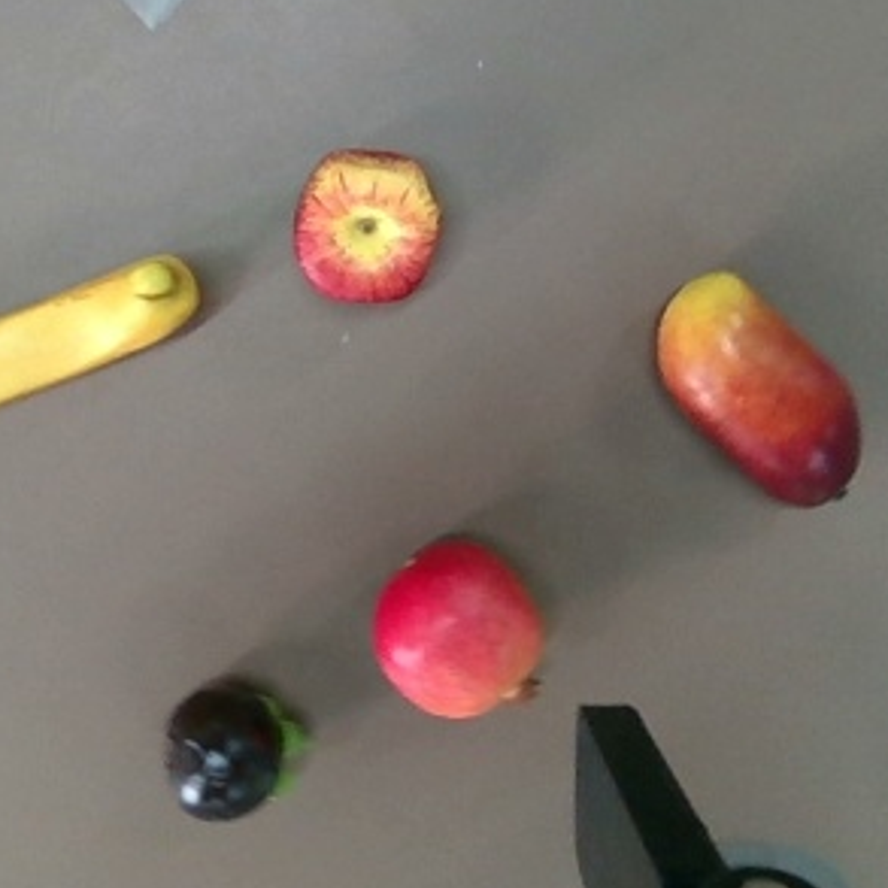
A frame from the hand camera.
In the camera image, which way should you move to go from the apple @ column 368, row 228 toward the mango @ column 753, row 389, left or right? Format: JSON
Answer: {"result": "right"}
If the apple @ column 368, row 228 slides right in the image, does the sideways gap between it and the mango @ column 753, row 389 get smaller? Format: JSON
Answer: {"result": "yes"}
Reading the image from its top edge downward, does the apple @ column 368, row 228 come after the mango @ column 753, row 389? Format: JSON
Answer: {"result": "no"}
